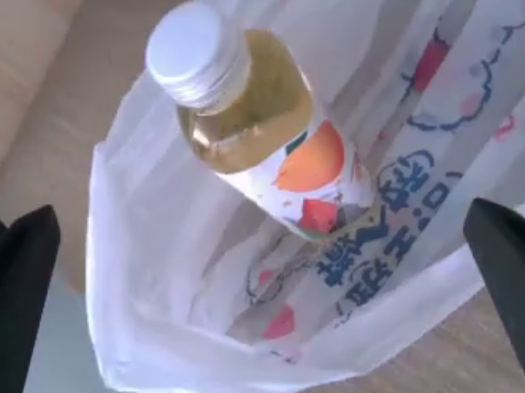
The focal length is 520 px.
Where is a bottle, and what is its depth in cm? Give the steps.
Pixel: (259, 129)
Edge pixels: (200, 159), (309, 84)
Apparent size = √((309 - 200)² + (159 - 84)²) = 132 px
Real size ≈ 6.1 cm
Depth = focal length · real size / apparent size = 520 · 6.1 / 132 = 24.0 cm
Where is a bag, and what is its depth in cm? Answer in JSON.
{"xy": [478, 65], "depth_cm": 31.5}
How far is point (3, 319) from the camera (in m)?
0.091
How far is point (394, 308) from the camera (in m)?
0.259
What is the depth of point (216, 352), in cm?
29.3
